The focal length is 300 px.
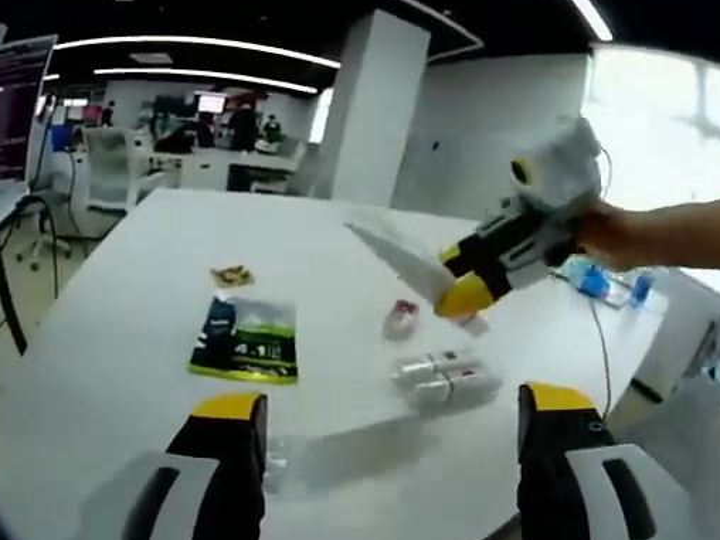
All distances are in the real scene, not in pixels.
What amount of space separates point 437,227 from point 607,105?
2086mm

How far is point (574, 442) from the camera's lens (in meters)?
0.058

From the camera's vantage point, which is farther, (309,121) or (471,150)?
(309,121)

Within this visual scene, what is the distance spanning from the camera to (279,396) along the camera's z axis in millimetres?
267

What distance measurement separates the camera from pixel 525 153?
0.192m

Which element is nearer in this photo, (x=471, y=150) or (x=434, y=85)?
(x=471, y=150)

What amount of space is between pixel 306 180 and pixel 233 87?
4.004 metres

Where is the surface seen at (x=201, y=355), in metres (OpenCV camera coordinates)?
(-0.171, 0.093, 0.284)

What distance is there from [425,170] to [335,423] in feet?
11.339

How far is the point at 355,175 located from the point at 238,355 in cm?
277.8

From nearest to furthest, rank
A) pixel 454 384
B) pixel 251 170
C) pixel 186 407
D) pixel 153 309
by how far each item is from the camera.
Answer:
1. pixel 186 407
2. pixel 454 384
3. pixel 153 309
4. pixel 251 170

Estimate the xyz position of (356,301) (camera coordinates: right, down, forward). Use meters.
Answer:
(-0.006, 0.050, 0.478)

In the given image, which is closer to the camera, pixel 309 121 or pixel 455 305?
pixel 455 305

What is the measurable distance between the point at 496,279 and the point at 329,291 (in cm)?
31.7

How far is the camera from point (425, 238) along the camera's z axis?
966 mm

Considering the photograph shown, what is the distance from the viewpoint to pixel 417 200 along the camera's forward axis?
3.477 metres

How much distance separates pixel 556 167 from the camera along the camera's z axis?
0.598 feet

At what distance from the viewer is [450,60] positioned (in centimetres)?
302.3

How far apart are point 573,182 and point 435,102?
3.716 m

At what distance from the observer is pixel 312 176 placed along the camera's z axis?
2.091 m

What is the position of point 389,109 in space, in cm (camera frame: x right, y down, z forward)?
(27.5, -160.9, 272.0)

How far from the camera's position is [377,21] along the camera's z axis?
7.450ft

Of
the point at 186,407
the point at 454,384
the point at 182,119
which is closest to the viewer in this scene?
the point at 186,407
